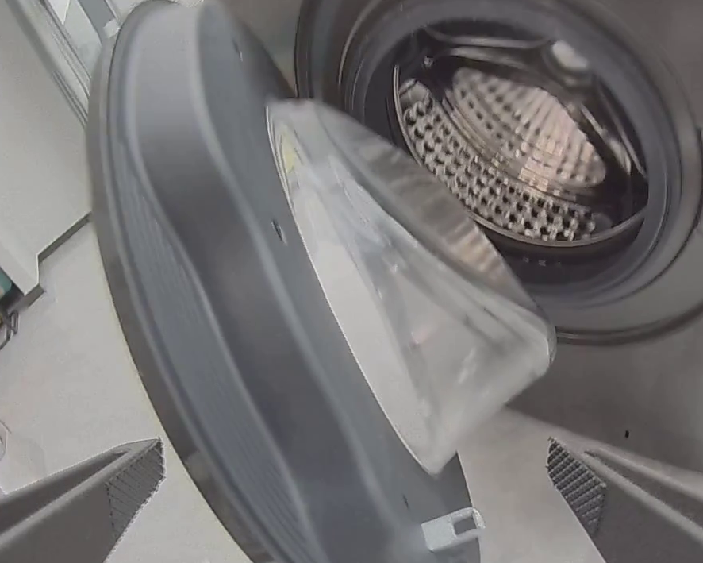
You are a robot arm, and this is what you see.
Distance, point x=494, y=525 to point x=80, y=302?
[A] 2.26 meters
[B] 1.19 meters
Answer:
A
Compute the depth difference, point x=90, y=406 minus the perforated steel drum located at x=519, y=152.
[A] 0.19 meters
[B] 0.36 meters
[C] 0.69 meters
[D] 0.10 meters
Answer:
C
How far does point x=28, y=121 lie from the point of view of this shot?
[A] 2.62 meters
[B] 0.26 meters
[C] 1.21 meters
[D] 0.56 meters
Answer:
A
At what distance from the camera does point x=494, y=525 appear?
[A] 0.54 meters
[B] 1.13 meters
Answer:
A
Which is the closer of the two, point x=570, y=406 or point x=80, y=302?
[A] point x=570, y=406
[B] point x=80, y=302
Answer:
A
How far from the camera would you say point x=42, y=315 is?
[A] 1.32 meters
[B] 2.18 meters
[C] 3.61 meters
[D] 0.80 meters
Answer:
B
